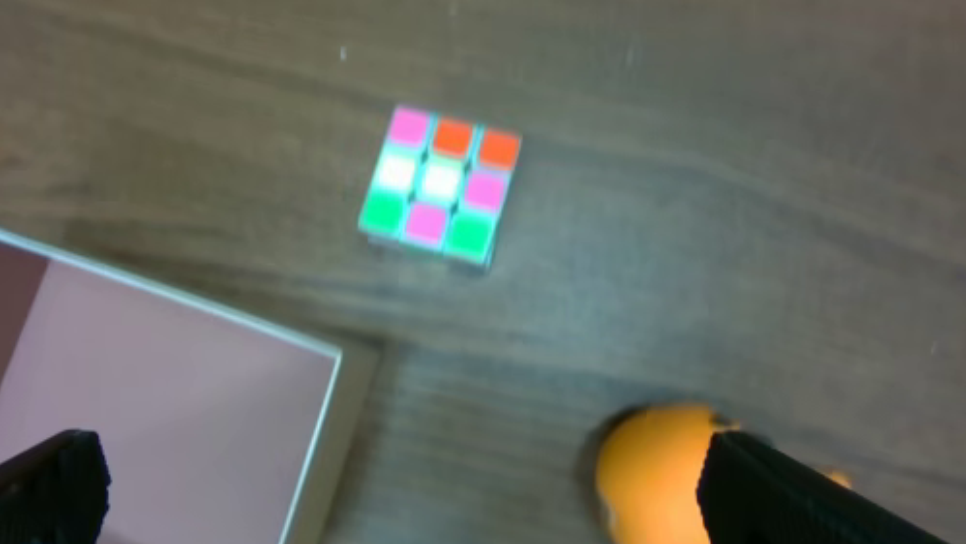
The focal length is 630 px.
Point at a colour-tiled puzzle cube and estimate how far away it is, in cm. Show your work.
Position in the image: (440, 184)
Edge pixels: (422, 249), (455, 121)
Apparent size = sqrt((455 - 422)**2 + (249 - 121)**2) = 132 px
Actual size ~ 5.6 cm
Depth = focal length * actual size / apparent size = 630 * 5.6 / 132 = 26.7 cm
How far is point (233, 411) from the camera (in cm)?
31.1
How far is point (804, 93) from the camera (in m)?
0.303
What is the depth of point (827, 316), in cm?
28.4
